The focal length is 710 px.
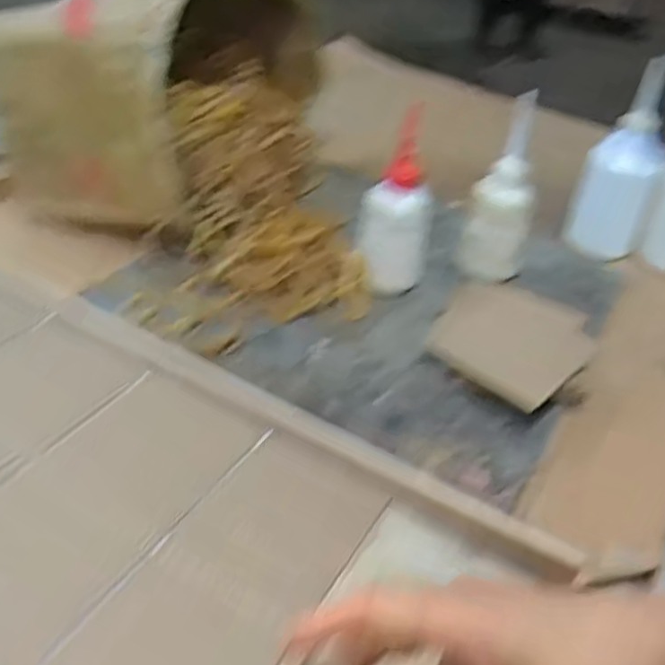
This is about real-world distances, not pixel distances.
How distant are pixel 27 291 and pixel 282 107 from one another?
1.109 feet

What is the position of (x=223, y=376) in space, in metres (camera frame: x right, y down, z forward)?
(-0.079, 0.031, 0.528)

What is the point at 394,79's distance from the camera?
1186mm

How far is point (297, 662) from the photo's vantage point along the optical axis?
11.06 inches

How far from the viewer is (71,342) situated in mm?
568

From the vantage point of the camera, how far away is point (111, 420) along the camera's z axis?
511 mm

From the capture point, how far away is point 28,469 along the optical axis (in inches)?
18.69

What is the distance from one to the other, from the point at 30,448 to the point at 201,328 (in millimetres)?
159

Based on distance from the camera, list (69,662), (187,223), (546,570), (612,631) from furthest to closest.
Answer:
1. (187,223)
2. (546,570)
3. (69,662)
4. (612,631)

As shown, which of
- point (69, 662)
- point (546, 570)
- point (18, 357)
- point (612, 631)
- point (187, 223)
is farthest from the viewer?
point (187, 223)

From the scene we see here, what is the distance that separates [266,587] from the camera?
425mm

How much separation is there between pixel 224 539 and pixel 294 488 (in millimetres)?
55

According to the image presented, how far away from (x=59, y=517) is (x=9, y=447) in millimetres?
73

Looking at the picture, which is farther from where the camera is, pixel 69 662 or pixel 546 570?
pixel 546 570

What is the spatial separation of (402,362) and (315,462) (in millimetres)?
138

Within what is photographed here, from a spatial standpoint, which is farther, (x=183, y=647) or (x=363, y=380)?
(x=363, y=380)

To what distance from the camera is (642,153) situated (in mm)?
705

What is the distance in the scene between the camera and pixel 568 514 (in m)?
0.543

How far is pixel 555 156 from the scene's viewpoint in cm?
99.9

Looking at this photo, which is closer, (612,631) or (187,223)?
(612,631)

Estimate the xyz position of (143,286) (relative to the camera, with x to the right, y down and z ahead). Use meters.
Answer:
(-0.166, -0.041, 0.636)

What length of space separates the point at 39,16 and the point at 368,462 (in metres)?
0.455

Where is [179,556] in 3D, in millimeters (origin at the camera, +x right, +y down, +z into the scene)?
(-90, 131, 435)
